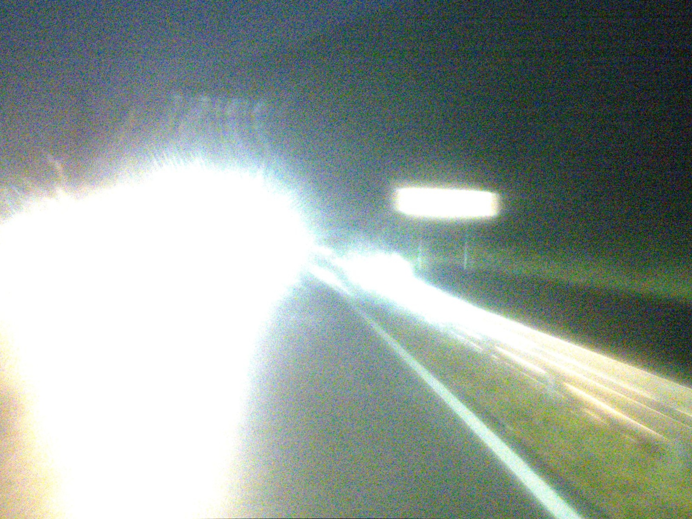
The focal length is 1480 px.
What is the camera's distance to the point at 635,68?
3159 cm

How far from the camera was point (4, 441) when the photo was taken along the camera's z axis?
34.7 feet

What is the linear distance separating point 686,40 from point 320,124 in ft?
30.3

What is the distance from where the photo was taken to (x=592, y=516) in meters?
8.06

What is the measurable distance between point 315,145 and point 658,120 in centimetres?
946

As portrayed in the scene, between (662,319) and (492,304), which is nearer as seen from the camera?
(662,319)

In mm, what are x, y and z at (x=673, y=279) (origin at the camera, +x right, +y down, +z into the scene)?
(4273, 260, 19407)

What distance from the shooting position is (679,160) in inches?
1003

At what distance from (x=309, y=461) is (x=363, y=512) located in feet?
6.01

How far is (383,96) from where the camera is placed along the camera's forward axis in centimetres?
3328

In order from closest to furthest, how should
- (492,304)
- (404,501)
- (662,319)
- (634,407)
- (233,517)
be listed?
(233,517) → (404,501) → (634,407) → (662,319) → (492,304)

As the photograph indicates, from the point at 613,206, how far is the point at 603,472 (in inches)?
739

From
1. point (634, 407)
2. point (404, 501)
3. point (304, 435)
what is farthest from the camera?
point (304, 435)

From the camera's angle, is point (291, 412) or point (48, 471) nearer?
point (48, 471)

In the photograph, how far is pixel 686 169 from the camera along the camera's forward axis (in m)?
24.3

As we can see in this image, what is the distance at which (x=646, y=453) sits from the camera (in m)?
9.33

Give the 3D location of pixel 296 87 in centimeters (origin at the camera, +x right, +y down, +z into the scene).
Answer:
(-111, -382, 3308)

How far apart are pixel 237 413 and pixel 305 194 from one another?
21.2 meters

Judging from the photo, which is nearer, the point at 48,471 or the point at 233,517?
the point at 233,517

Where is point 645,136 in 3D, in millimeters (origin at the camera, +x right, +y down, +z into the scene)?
(5489, -2244, 27219)

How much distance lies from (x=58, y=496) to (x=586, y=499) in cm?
303

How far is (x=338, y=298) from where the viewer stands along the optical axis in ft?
110

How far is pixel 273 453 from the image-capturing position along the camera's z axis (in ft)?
33.4
